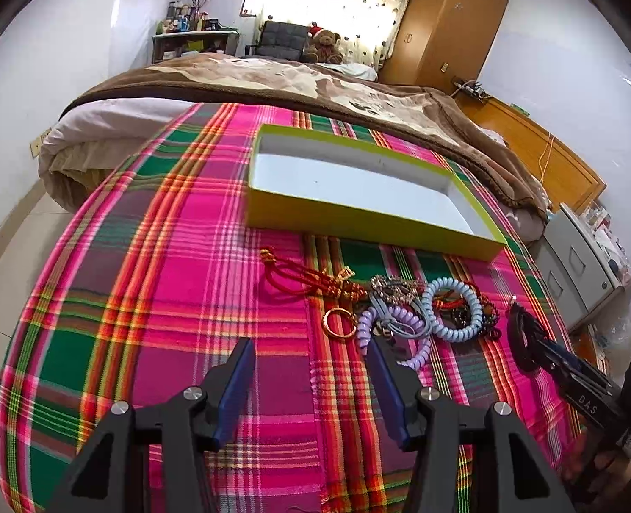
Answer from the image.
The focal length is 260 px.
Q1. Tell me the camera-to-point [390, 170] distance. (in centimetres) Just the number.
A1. 32.4

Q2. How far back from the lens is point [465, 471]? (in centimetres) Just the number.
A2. 10.0

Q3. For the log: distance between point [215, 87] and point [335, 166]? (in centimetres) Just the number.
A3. 43.3

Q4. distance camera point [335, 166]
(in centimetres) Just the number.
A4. 29.4

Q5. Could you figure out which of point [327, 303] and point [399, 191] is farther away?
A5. point [399, 191]

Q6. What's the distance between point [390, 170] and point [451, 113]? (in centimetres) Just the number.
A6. 142.9

